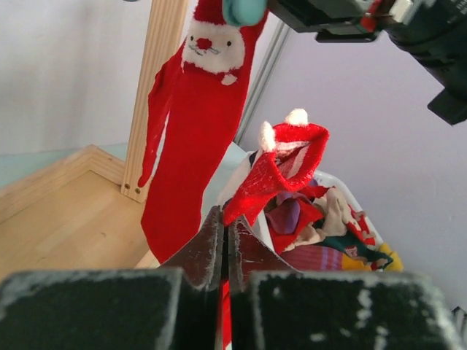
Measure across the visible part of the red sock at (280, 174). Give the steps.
Physical size ≈ 2.3 cm
Edges: (254, 163), (304, 185)
Apparent size = √((304 - 254)² + (185 - 163)²) = 55 px
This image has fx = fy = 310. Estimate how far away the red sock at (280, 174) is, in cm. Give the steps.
Depth = focal length · physical size / apparent size = 310 · 2.3 / 55 = 13.0 cm
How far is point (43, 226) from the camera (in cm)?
46.5
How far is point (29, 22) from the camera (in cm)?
46.4
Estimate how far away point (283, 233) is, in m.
0.54
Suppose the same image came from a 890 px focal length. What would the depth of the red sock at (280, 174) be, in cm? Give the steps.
Depth = focal length · physical size / apparent size = 890 · 2.3 / 55 = 37.2 cm
